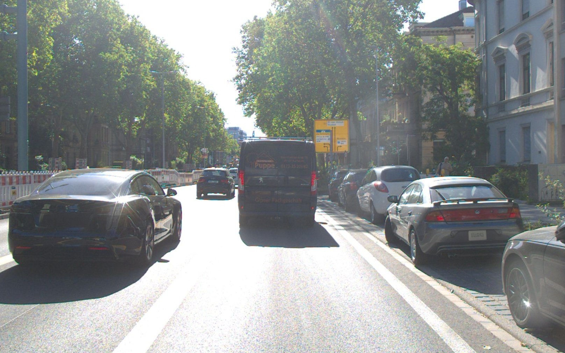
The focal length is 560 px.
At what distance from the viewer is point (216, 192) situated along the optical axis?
1066 inches

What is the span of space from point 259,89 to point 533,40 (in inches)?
1318

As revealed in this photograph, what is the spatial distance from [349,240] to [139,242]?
537 centimetres

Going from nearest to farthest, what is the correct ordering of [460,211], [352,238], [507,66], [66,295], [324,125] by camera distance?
1. [66,295]
2. [460,211]
3. [352,238]
4. [507,66]
5. [324,125]

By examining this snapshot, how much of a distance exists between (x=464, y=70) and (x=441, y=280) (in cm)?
3024

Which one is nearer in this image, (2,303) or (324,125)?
(2,303)

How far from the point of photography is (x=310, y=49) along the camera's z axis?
114 ft

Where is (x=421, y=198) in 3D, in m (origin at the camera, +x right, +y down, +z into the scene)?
(2.29, 0.35, 9.26)

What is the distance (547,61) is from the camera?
2801 centimetres

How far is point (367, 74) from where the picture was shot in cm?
3575

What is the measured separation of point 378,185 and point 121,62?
144 ft

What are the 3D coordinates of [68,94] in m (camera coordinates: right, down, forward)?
(-22.22, -8.16, 58.72)

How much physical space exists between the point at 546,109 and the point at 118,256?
2599 centimetres

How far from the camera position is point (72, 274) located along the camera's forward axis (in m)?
7.76

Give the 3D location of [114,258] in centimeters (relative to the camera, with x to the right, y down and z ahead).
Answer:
(-224, 104, 754)

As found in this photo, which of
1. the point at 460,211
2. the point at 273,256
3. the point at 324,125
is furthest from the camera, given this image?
the point at 324,125

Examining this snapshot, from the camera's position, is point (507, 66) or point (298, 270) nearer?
point (298, 270)

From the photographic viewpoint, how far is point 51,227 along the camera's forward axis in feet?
24.2

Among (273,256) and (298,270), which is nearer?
(298,270)

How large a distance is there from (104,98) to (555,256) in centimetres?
5214

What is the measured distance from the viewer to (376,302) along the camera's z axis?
659 centimetres

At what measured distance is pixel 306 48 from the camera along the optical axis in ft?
115

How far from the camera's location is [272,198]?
547 inches
